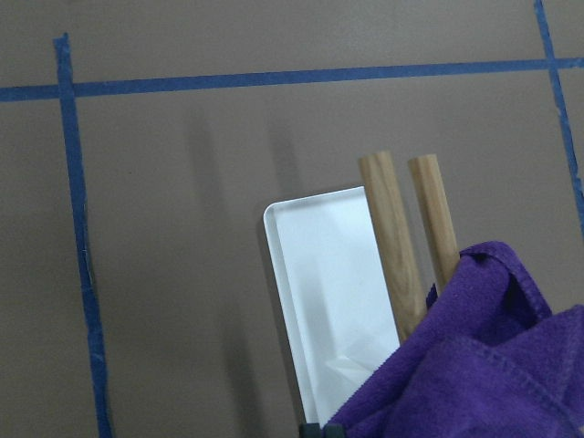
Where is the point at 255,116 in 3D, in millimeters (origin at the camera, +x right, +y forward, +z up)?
(-27, 320, 79)

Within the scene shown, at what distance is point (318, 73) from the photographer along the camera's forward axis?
333 mm

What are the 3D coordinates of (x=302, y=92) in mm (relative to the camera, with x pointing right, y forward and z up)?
(8, 329, 100)

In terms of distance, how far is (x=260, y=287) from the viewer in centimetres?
30.7

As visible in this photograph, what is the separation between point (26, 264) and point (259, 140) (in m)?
0.179

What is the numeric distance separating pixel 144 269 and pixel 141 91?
127 mm

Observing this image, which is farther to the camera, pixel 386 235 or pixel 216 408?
pixel 216 408

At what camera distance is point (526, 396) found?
153 mm

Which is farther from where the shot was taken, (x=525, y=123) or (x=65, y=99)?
(x=525, y=123)

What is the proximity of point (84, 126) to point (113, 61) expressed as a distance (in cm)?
5.1

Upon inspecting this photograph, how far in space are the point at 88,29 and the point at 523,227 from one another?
1.219 ft

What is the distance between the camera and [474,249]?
204mm

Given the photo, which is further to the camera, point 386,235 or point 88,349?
point 88,349

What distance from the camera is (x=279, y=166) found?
319 mm

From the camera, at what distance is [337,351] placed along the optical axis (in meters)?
0.314

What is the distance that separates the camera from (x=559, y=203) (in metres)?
0.367

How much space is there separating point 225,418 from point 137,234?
0.465 ft

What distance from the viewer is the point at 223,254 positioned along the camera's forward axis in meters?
0.304

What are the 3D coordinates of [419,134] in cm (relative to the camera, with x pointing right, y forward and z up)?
(10.3, 34.6, 7.1)

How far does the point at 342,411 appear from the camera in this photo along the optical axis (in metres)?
0.165

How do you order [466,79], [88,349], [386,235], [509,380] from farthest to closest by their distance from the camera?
[466,79], [88,349], [386,235], [509,380]

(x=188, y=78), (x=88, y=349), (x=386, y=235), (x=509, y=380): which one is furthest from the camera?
(x=188, y=78)

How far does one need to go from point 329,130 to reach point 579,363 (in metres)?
0.225
